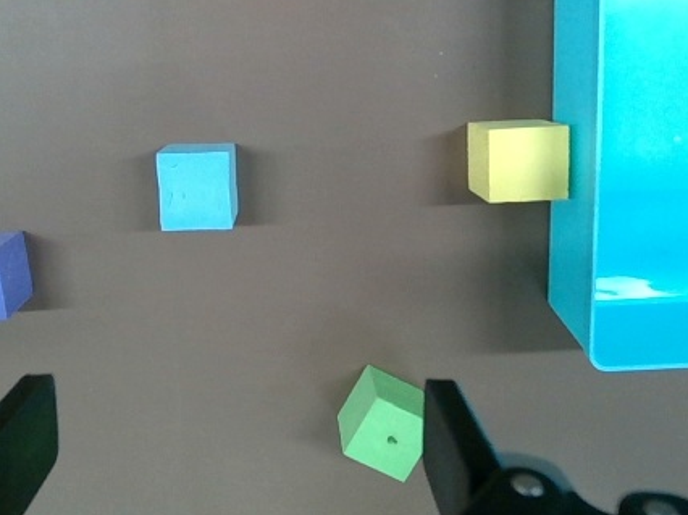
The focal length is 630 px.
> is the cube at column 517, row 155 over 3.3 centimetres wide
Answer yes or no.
Yes.
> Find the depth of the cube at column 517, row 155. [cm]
~48.7 centimetres.
